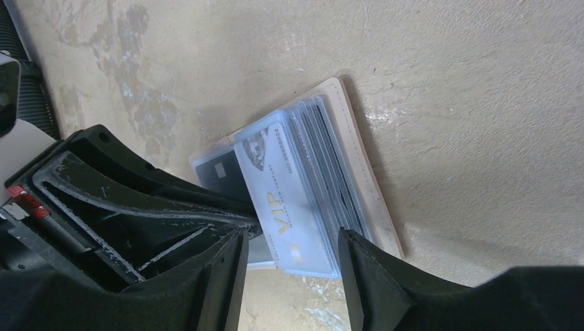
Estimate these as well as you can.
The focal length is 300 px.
I'd like to know which is nearer the camera: point 305,308 or the silver-white card marked VIP at 286,207. Answer in JSON.
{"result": "silver-white card marked VIP at 286,207"}
Distance of point 509,173 from the lens, in cm? Answer in JSON.
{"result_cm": 12.2}
Need the camera-distance difference: point 39,43 minus point 264,243. (Unit: cm) Answer in JSON.
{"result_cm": 20.9}
What's the distance to point 122,149 from the camera position, in cm? Answer in JSON.
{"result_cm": 18.9}
Say how far point 122,149 is from the silver-white card marked VIP at 286,207. (Unit: cm) Answer in JSON.
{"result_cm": 11.1}
Estimate how far point 156,144 lies from point 264,243 in the physical scene. (Unit: cm) Answer in JSON.
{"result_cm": 15.5}
